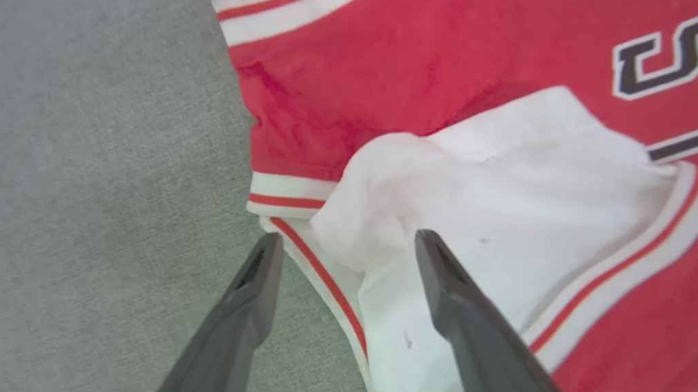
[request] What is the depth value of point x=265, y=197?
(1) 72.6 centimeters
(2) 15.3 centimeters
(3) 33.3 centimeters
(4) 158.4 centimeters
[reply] 2
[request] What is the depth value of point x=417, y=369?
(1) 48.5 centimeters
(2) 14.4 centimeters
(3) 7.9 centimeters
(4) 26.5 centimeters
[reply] 2
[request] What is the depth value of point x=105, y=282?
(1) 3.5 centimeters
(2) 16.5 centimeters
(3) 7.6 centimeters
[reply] 2
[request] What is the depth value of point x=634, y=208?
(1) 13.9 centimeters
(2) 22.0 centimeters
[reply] 1
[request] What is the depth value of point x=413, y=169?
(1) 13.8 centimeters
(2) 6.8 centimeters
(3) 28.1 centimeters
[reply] 1
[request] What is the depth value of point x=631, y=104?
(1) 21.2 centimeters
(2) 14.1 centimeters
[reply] 2
